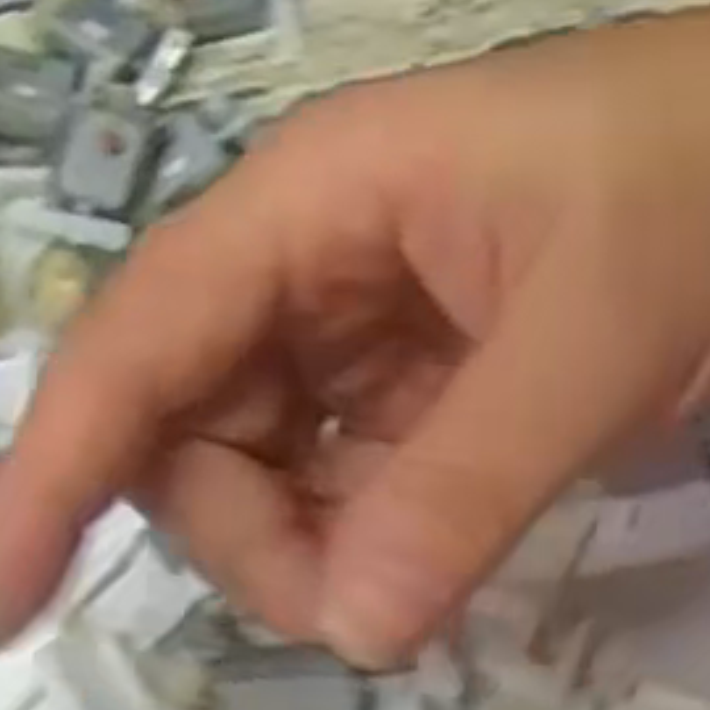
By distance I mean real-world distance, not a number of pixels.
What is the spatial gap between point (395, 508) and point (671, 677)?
5.19 inches

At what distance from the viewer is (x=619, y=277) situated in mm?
210

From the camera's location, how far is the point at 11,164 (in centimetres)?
36.3

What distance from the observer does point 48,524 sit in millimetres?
203

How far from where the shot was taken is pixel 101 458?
20.4 centimetres

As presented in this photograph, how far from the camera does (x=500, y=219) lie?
0.214 meters

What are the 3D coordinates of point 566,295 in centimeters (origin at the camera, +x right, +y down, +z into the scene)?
(2.8, -0.8, 20.9)

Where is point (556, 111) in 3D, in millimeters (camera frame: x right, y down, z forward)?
(27, -33, 215)

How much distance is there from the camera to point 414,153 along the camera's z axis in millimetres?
215

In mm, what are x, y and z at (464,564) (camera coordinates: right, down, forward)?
(14, 28, 208)

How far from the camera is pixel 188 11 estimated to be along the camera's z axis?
1.207 ft

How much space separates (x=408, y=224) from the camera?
0.215 metres

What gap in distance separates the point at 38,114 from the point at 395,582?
0.186 m

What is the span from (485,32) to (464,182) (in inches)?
7.09

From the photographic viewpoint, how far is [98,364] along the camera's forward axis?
20.3 cm
